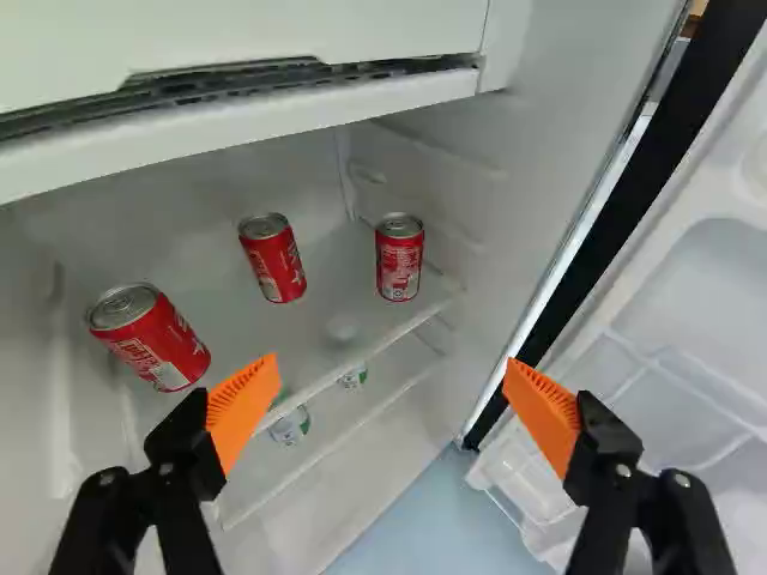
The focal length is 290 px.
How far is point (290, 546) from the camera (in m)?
0.481
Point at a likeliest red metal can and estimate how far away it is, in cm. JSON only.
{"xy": [400, 230], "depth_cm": 31.8}
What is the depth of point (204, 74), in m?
0.119
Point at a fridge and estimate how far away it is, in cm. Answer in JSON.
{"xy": [165, 122], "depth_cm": 11.5}
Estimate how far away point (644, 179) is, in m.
0.211
